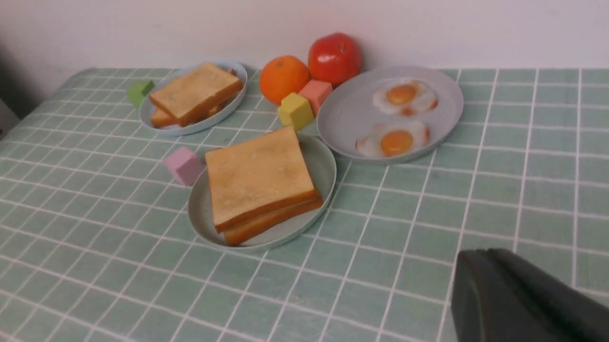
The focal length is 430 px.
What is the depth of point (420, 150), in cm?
49.9
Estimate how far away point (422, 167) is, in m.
0.505
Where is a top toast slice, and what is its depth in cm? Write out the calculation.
Pixel: (260, 182)
Endpoints: (210, 193), (303, 159)
Size in the image = √((303 - 210)² + (193 - 159)²) = 99 px
Physical size ≈ 11.3 cm
Depth = focal length × physical size / size in the image = 430 × 11.3 / 99 = 49.1 cm
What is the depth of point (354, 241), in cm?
45.6
